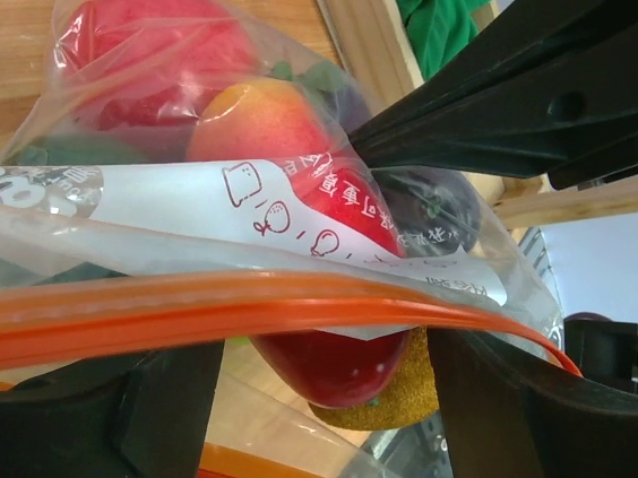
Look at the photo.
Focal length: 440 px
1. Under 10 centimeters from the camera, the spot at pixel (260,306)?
Yes
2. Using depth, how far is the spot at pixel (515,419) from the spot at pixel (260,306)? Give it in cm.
5
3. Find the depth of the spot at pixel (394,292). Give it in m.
0.09
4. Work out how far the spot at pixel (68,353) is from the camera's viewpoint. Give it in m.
0.07
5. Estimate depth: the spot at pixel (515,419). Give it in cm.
8
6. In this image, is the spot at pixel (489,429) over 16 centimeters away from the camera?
No
